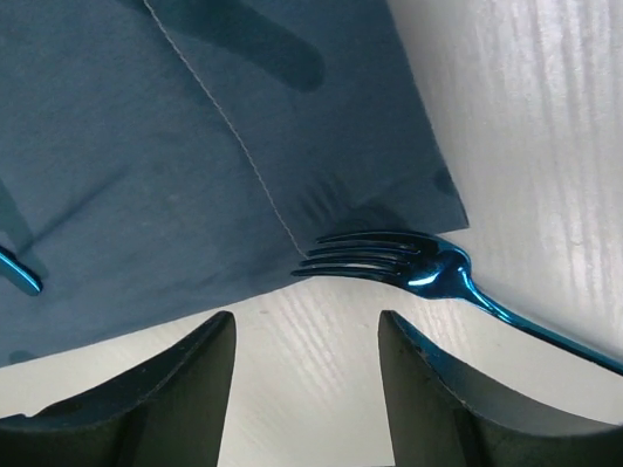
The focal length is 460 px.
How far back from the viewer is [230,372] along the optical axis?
0.446ft

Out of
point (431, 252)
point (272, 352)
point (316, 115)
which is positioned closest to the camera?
point (316, 115)

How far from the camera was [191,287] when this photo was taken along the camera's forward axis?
16.9 centimetres

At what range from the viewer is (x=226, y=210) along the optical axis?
144 millimetres

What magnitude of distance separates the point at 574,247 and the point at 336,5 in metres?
0.10

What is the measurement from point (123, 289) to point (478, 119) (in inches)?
5.43

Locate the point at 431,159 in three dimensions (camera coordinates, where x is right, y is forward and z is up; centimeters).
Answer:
(3.2, 12.3, 2.0)

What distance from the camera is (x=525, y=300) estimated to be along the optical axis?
0.15 meters

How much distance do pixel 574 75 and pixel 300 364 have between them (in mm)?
142

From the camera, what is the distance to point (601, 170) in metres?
0.12

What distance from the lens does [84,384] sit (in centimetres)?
22.8

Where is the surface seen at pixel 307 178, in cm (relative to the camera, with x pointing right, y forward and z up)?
(-0.1, 13.2, 1.6)

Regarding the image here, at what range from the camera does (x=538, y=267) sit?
0.468ft

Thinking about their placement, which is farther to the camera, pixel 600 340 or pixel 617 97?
pixel 600 340

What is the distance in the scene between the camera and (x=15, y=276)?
179 millimetres

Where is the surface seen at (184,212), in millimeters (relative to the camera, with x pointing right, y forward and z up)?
(-40, 147, 7)

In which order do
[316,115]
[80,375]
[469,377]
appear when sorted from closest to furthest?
[469,377], [316,115], [80,375]

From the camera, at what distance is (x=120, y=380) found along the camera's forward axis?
3.42 inches

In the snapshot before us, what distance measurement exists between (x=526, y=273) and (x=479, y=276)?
0.01 meters

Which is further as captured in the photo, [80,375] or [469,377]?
[80,375]

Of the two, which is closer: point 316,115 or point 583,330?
point 316,115

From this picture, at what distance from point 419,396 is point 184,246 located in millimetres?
96
